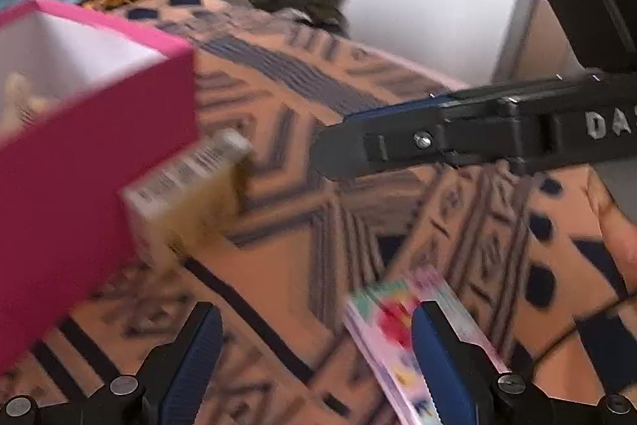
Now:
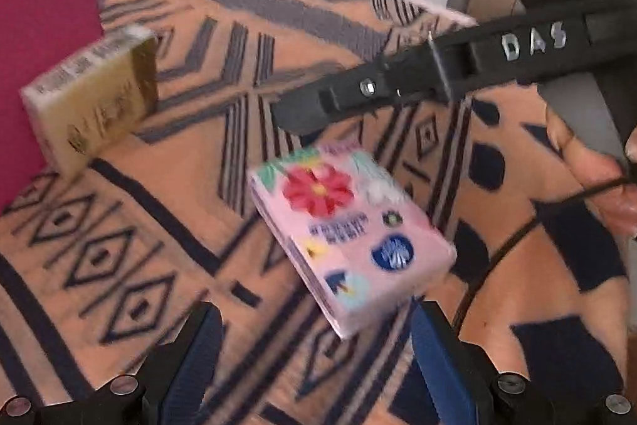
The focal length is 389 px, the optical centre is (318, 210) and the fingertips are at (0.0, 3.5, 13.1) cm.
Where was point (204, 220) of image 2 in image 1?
[297, 332]
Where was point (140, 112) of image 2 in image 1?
[231, 214]
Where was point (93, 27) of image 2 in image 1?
[190, 129]
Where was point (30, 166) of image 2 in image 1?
[120, 256]
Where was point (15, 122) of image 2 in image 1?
[111, 216]
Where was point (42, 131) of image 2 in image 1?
[142, 232]
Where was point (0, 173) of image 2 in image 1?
[91, 260]
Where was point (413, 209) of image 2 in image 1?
[477, 332]
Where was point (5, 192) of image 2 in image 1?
[94, 278]
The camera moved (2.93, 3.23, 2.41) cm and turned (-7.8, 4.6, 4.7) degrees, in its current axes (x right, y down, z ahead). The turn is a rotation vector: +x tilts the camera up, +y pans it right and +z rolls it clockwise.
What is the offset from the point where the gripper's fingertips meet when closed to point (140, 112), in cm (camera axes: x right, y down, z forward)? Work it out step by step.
In image 1: (231, 214)
Lens distortion: too large to triangulate
Depth ≈ 19.6 cm
Right of the camera ≈ -9.9 cm
Down from the camera ≈ -5.5 cm
Offset = (right, down, depth) − fingertips = (-9.9, -5.5, 19.6) − (0.0, 3.5, 13.1) = (-9.9, -9.0, 6.5) cm
Between the fingers? no
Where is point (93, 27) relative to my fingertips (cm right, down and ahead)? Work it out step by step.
In image 1: (190, 129)
Lens distortion: too large to triangulate
Depth ≈ 16.0 cm
Right of the camera ≈ -11.7 cm
Down from the camera ≈ -9.5 cm
Offset = (right, down, depth) − fingertips = (-11.7, -9.5, 16.0) − (0.0, 3.5, 13.1) = (-11.7, -13.0, 2.9) cm
Between the fingers? no
